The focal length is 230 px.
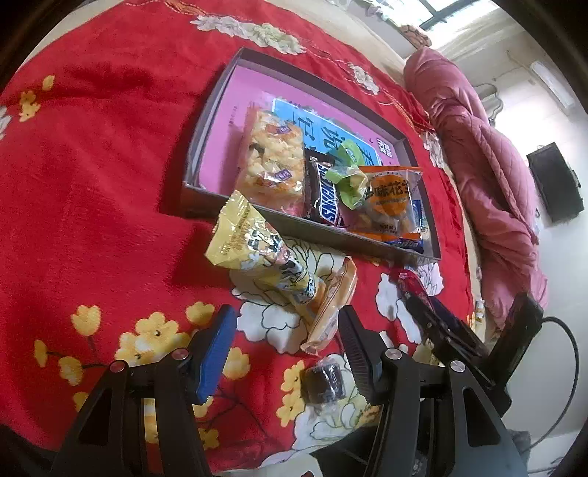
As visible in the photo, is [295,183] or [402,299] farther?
[402,299]

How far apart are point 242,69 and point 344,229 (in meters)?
0.231

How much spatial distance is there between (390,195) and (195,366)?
0.661 feet

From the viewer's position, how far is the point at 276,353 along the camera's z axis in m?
0.146

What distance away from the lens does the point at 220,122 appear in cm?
17.3

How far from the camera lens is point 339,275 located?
0.171 metres

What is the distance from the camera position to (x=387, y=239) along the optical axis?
0.194 m

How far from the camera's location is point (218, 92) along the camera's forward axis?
0.537ft

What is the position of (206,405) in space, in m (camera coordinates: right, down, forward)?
(-0.049, 0.090, 0.104)

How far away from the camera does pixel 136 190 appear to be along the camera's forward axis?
0.402ft

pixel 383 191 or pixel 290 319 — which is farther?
pixel 383 191

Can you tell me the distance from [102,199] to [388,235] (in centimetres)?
22.6

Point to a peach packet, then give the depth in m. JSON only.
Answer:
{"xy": [330, 304], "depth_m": 0.157}

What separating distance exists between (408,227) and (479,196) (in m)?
0.590

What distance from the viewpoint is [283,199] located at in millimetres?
158

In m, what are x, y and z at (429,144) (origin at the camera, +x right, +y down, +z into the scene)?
(0.366, -0.280, 0.462)

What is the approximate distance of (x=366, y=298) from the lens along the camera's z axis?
0.206 m

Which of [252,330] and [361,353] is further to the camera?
[252,330]
